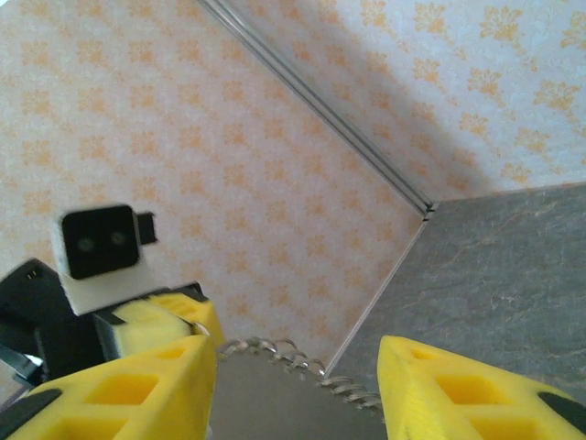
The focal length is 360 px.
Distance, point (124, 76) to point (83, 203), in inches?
around 10.6 in
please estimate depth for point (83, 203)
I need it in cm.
around 69.3 cm
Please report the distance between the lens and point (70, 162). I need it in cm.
around 68.8 cm
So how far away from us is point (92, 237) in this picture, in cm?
around 21.3 cm
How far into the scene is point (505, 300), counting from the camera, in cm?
around 51.8 cm
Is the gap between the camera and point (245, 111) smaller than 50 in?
yes
